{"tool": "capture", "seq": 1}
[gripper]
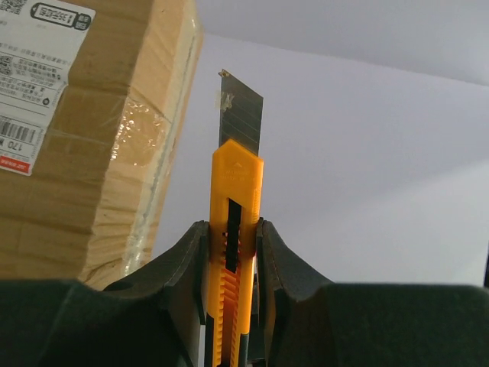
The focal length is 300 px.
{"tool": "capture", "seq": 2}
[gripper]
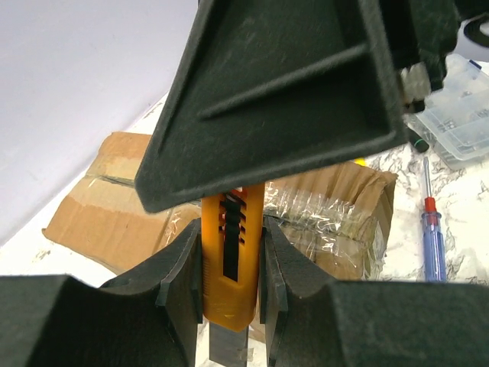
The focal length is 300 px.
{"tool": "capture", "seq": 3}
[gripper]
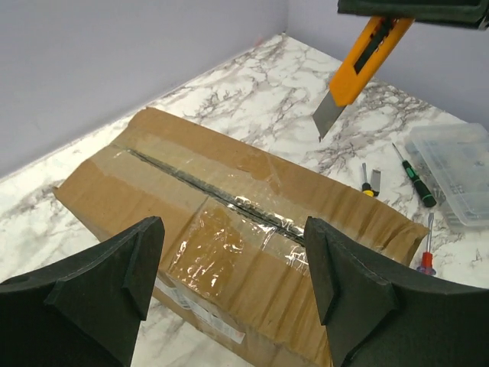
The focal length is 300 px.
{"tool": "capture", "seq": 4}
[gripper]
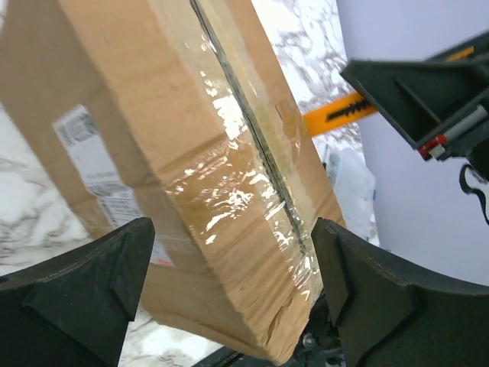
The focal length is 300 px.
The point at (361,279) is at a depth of 9 cm.
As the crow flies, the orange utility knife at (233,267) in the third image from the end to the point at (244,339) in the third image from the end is 4 cm.
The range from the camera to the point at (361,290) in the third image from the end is 3 cm.
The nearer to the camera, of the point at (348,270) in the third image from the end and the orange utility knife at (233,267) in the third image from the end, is the orange utility knife at (233,267) in the third image from the end.
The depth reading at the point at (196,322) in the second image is 11 cm.
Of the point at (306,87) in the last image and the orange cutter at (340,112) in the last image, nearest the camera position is the orange cutter at (340,112) in the last image.
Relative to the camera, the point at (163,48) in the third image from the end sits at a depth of 68 cm.
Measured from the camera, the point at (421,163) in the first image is 79 cm away.
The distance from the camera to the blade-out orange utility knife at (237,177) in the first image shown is 13 cm.
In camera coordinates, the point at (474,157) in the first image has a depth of 78 cm.
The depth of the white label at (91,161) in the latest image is 21 cm.
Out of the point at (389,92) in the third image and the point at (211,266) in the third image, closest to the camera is the point at (211,266) in the third image.
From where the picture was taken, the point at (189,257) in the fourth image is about 18 cm away.
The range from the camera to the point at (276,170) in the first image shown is 82 cm.
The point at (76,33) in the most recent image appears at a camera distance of 14 cm.
